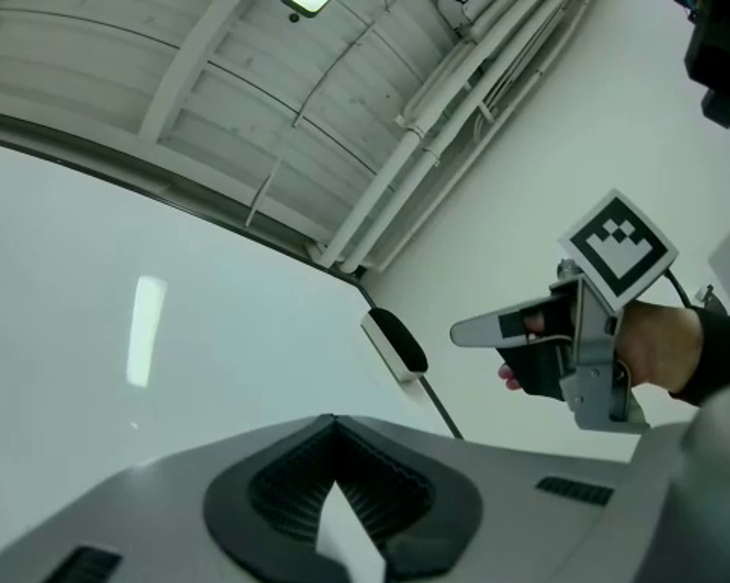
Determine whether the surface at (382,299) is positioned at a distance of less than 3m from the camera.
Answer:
Yep.
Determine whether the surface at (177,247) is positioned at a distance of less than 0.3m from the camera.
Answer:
Yep.
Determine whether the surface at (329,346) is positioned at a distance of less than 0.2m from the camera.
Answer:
Nope.
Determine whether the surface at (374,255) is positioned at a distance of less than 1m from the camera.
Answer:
Nope.
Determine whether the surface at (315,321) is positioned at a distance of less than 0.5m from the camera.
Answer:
Yep.
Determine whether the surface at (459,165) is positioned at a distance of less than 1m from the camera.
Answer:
Nope.
